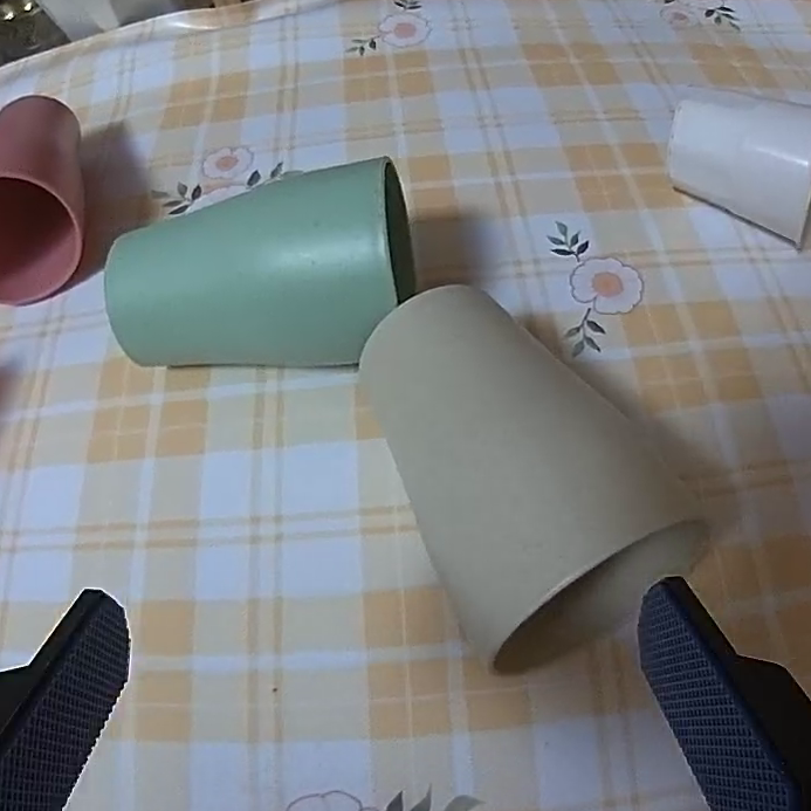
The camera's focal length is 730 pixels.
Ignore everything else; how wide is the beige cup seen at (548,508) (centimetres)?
6.2 centimetres

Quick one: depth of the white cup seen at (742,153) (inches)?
10.2 inches

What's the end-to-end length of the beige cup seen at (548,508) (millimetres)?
119 millimetres

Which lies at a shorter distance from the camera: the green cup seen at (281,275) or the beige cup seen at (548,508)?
the beige cup

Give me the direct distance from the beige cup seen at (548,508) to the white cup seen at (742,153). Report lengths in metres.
0.195 metres

